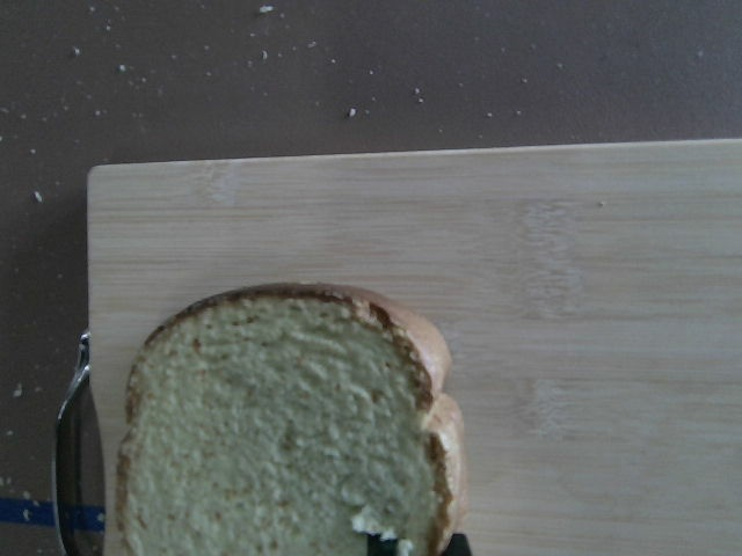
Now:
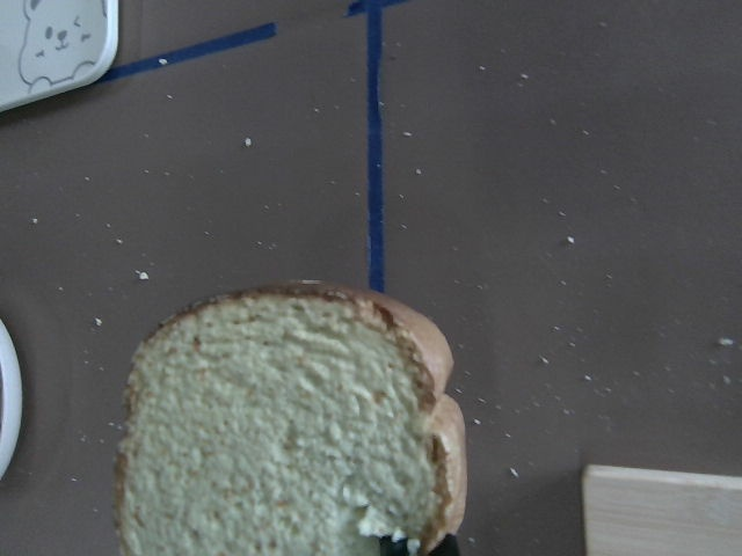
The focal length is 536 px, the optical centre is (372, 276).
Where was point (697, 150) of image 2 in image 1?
out of view
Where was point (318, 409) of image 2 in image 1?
moved
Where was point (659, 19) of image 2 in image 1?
out of view
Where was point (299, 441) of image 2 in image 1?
moved
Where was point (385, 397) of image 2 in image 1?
moved
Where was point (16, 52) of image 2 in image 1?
out of view
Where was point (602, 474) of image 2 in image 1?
[117, 170]
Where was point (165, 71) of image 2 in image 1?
out of view
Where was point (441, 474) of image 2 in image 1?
moved
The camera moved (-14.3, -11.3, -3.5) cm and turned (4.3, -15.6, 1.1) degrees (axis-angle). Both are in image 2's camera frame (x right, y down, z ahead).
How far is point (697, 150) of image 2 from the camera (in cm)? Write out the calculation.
Match in image 1: out of view, so can't triangulate
Depth ≈ 25.3 cm
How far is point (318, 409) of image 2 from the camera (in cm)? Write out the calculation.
Match in image 1: it moved, so can't triangulate
Depth ≈ 15.0 cm
